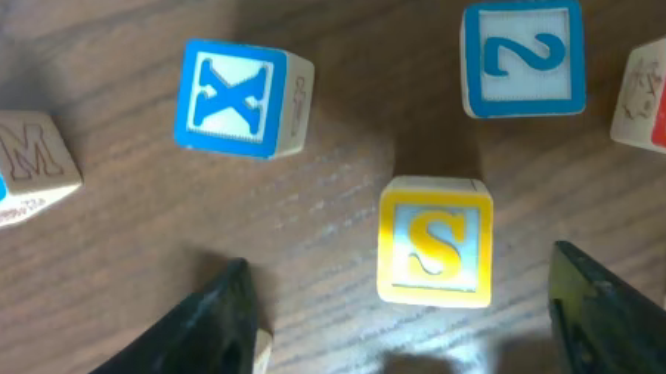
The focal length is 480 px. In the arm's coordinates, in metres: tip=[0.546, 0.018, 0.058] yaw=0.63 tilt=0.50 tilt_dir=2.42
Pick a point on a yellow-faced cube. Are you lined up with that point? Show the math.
Yellow-faced cube: pixel (437, 210)
Where the gripper would land: (402, 258)
Gap right in the image ≈ 0.009 m
Gap up in the image ≈ 0.013 m
Image right, in the arm's axes = (cos(yaw), sin(yaw)) = (cos(0.63), sin(0.63)) = (0.808, 0.589)
Image up, in the arm's axes = (-sin(yaw), cos(yaw)) = (-0.589, 0.808)
Move = gap right × image right + gap up × image up = 0.009 × (0.808, 0.589) + 0.013 × (-0.589, 0.808) = (0.000, 0.016) m
Goal = tip + move = (0.546, 0.018) + (0.000, 0.016) = (0.546, 0.034) m
Distance to move = √(0.000² + 0.016²) = 0.016 m
Lined up (within 0.02 m)? 0.016 < 0.02, so yes
